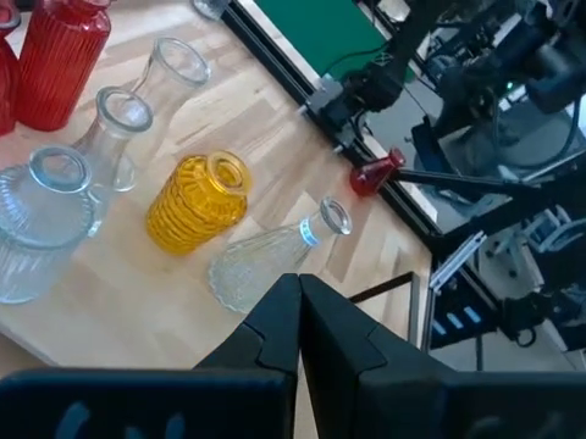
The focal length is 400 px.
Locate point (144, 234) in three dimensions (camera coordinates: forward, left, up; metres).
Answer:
(0.359, 0.138, -0.014)

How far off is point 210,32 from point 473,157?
221.6cm

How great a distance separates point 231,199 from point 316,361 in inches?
9.82

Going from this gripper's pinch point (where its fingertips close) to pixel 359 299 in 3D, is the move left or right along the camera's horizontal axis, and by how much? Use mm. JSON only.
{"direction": "right", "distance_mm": 67}

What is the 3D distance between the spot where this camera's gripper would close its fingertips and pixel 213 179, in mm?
221

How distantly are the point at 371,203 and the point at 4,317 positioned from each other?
0.664 metres

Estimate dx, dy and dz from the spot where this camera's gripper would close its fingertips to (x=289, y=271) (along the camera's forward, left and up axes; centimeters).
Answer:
(24.3, 0.6, -2.6)

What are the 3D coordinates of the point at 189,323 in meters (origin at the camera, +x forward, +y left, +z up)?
(0.348, 0.093, -0.093)

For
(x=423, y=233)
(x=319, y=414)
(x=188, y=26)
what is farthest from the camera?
(x=423, y=233)

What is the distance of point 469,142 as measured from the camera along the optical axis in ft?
8.454

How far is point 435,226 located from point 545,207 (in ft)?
0.701

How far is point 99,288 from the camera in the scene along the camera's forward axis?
12.06 inches

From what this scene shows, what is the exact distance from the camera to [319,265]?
1.938ft

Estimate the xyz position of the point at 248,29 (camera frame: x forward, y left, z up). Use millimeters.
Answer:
(786, 90, 379)

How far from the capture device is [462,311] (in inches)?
35.76

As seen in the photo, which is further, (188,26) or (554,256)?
(554,256)

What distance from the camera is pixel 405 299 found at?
709mm

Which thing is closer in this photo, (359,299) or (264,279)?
(264,279)

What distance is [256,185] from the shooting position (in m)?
0.584

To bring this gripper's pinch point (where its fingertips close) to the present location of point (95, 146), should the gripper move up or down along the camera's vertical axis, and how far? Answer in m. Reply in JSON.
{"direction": "up", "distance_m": 0.069}

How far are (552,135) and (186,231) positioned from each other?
2648mm

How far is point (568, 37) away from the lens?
0.509 meters

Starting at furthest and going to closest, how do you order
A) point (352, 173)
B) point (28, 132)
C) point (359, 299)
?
1. point (352, 173)
2. point (359, 299)
3. point (28, 132)

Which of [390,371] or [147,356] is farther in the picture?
[147,356]

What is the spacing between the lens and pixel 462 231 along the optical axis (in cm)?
83.0

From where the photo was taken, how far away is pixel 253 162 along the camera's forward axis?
1.981 feet

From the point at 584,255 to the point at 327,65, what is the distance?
9.871ft
